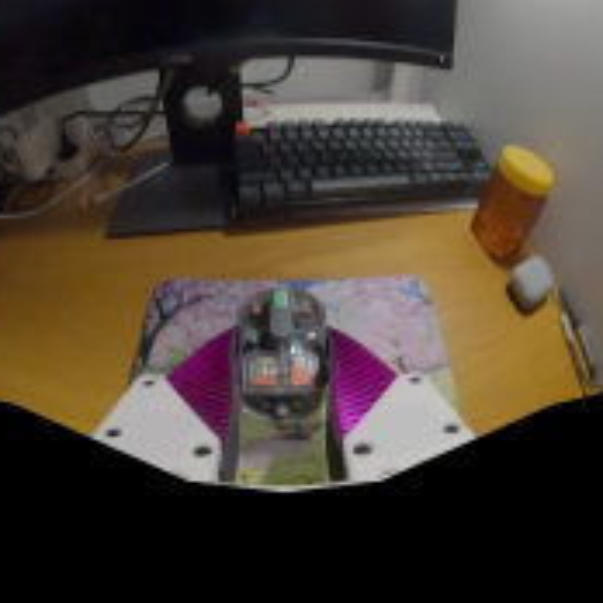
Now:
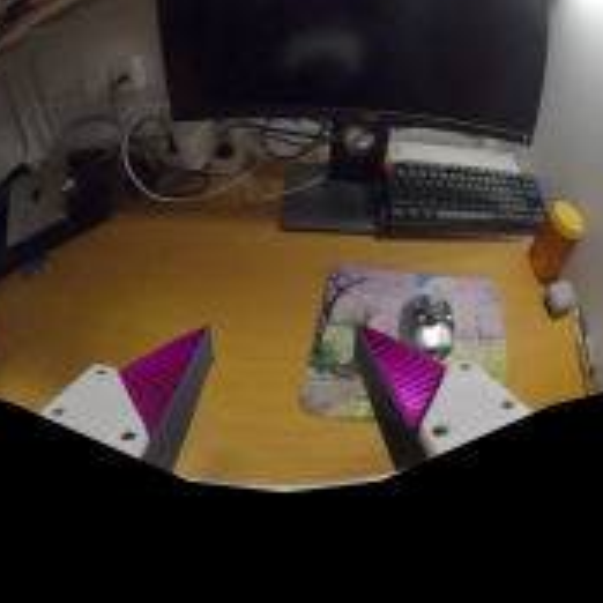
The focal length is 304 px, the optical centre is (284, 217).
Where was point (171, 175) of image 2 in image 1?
[18, 188]
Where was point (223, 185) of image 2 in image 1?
[63, 191]
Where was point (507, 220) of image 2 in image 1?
[431, 182]
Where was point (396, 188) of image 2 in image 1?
[249, 160]
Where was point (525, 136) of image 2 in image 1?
[441, 56]
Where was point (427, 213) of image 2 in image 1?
[297, 187]
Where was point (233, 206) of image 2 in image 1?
[65, 215]
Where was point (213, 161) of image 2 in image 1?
[56, 165]
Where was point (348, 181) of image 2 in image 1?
[198, 163]
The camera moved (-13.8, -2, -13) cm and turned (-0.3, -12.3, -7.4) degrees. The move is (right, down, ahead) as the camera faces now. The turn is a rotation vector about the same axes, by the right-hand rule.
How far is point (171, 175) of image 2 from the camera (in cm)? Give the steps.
Same point in image 1: (18, 188)
Lens distortion: too large to triangulate
Depth by eye: about 61.9 cm
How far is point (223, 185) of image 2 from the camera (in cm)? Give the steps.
Same point in image 1: (63, 191)
Lens distortion: too large to triangulate
Depth by eye: about 59.0 cm
